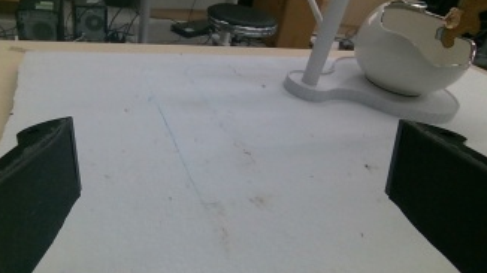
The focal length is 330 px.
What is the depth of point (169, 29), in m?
2.266
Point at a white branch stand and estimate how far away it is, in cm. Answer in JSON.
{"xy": [432, 108], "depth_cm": 41.5}
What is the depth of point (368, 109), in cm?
41.1
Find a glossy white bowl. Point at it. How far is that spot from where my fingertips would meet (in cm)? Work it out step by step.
Where the fingertips would meet: pixel (228, 134), depth ≈ 11.4 cm
Glossy white bowl: pixel (408, 64), depth ≈ 38.3 cm
Forward = object depth - fingertip depth = 38.3 - 11.4 = 26.9 cm
Right of the fingertips ≈ 23.8 cm
Down from the fingertips ≈ -6.5 cm
Straight-line distance = √(forward² + right² + down²) = √(26.9² + 23.8² + (-6.5)²) = 36.5 cm
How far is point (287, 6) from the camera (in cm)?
225.1
